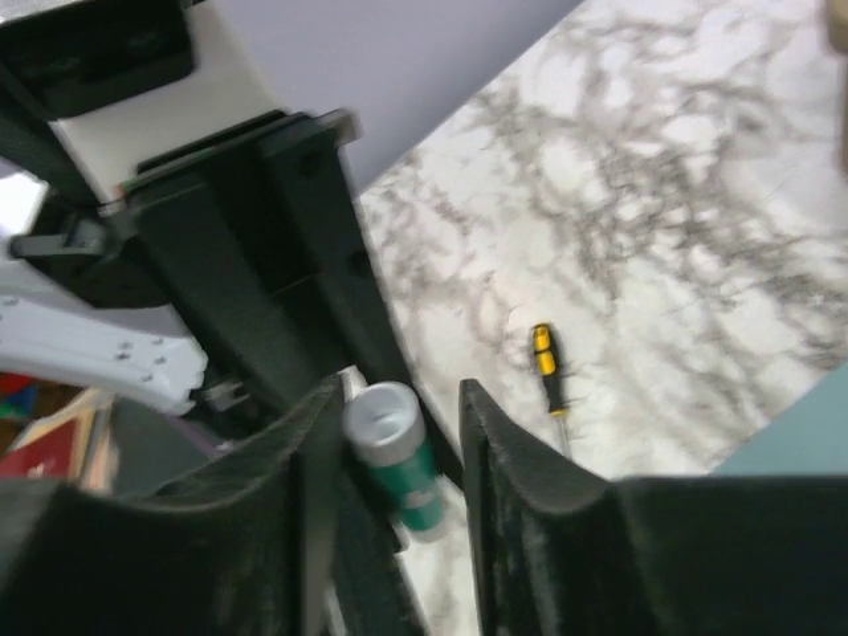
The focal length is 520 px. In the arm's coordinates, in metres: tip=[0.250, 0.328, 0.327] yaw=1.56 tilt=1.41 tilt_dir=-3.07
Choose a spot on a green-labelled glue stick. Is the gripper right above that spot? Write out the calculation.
Green-labelled glue stick: at (384, 424)
Where the gripper would land: (407, 389)
Error right in the picture ≈ -0.002 m
Error up in the picture ≈ -0.012 m
Picture right, in the arm's axes = (cos(yaw), sin(yaw)) = (cos(1.56), sin(1.56)) = (0.011, 1.000)
Picture up, in the arm's axes = (-sin(yaw), cos(yaw)) = (-1.000, 0.011)
Move = error right × picture right + error up × picture up = -0.002 × (0.011, 1.000) + (-0.012) × (-1.000, 0.011) = (0.012, -0.002) m
Goal = tip + move = (0.250, 0.328) + (0.012, -0.002) = (0.262, 0.326) m
Length of the move = √(0.012² + (-0.002)²) = 0.012 m
Lined up (within 0.02 m)? 0.012 < 0.02, so yes
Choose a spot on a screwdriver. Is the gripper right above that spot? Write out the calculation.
Screwdriver: at (549, 361)
Where the gripper would land: (407, 389)
Error right in the picture ≈ -0.030 m, after correcting for the viewing angle (in raw pixels, the point is right of the landing spot)
Error up in the picture ≈ 0.137 m
Picture right, in the arm's axes = (cos(yaw), sin(yaw)) = (cos(1.56), sin(1.56)) = (0.011, 1.000)
Picture up, in the arm's axes = (-sin(yaw), cos(yaw)) = (-1.000, 0.011)
Move = error right × picture right + error up × picture up = -0.030 × (0.011, 1.000) + 0.137 × (-1.000, 0.011) = (-0.137, -0.028) m
Goal = tip + move = (0.250, 0.328) + (-0.137, -0.028) = (0.113, 0.300) m
Length of the move = √((-0.137)² + (-0.028)²) = 0.140 m
Lined up (within 0.02 m)? 0.140 ≥ 0.02, so no
